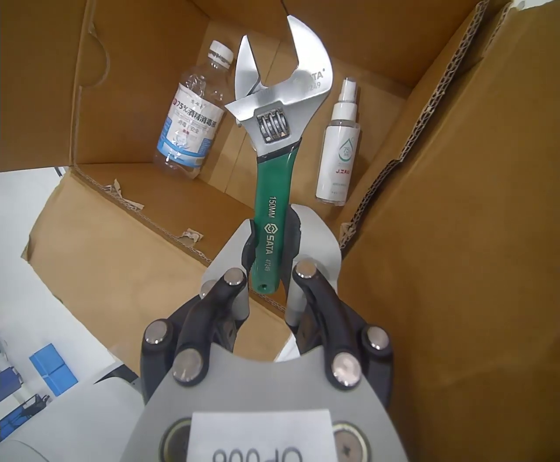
Question: Which one is less deep in the scene, the wrench or the spray bottle?
Answer: the wrench

Question: Measured side to side, is the spray bottle larger than 2.5 centimetres? (yes/no)
Answer: yes

Question: Please determine how far apart the spray bottle near (339, 149) and the wrench near (276, 131) are. Answer in centimeters. A rough figure will do. Spell it out.
Answer: sixteen centimetres

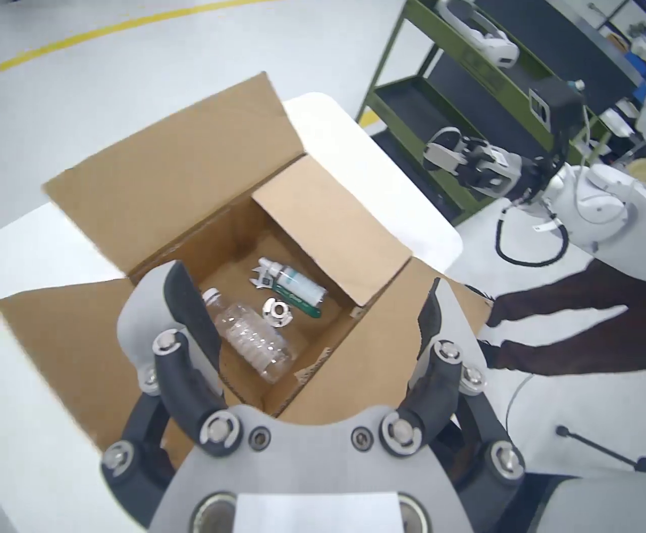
Question: Measured side to side, is the metal fitting larger than 4.2 centimetres? (yes/no)
Answer: yes

Question: Please determine how far apart the metal fitting near (277, 311) and the pale tube near (298, 284) are. Answer in centimeters. A rough figure will do. Spell it out.
Answer: six centimetres

